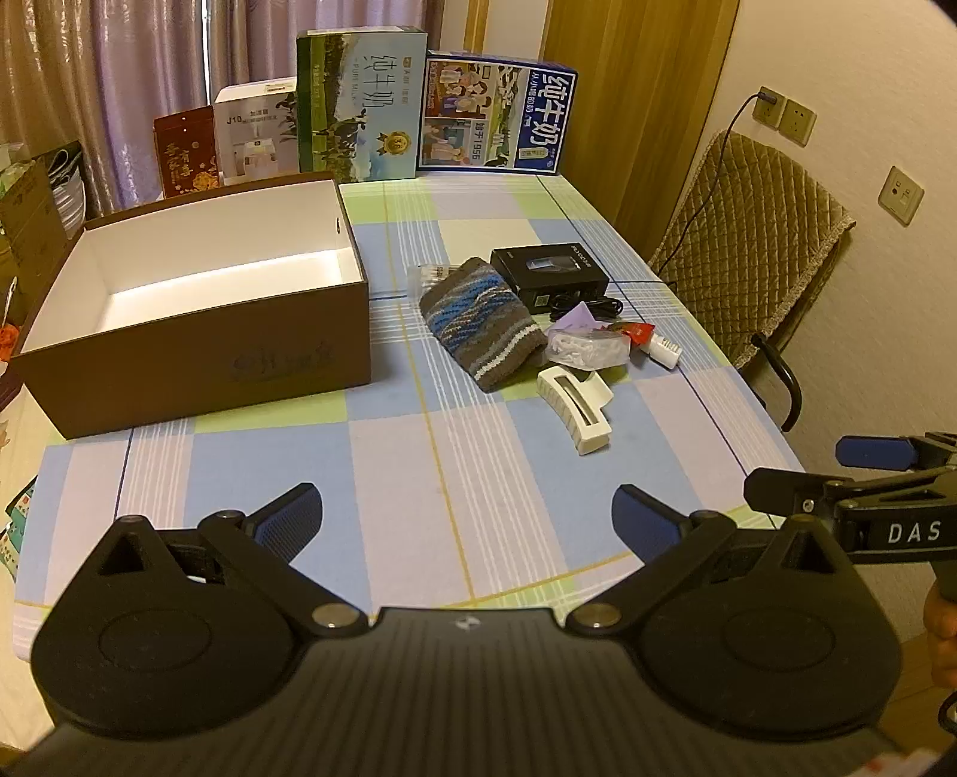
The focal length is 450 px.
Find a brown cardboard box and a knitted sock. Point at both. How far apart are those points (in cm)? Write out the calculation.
Brown cardboard box: at (148, 338), depth ≈ 28.0 cm
Knitted sock: at (477, 317), depth ≈ 43.6 cm
Offset in the image plane ≈ 25.8 cm
Depth offset = 43.6 - 28.0 = 15.6 cm
Straight-line distance = sqrt(offset in the image plane^2 + depth offset^2) = sqrt(25.8^2 + 15.6^2) = 30.1 cm
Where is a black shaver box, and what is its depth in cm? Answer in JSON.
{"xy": [539, 274], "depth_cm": 49.4}
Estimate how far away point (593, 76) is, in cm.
74.9
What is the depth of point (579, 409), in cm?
39.8
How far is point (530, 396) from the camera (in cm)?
42.4
